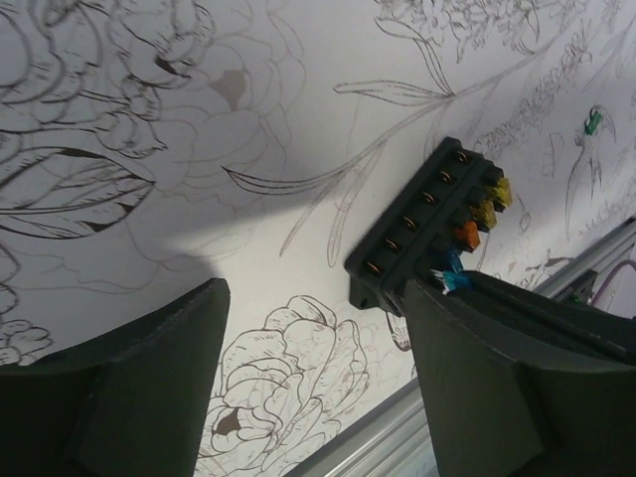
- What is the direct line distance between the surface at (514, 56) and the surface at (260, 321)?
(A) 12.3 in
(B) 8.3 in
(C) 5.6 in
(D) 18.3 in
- B
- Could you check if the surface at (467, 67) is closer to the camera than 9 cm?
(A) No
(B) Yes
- A
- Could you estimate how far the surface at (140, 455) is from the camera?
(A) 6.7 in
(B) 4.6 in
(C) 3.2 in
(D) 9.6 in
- C
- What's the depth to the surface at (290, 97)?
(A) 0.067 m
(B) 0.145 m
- B
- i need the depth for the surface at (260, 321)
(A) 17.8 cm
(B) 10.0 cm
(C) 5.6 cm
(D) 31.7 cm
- A
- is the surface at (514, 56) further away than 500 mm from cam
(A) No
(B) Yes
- A
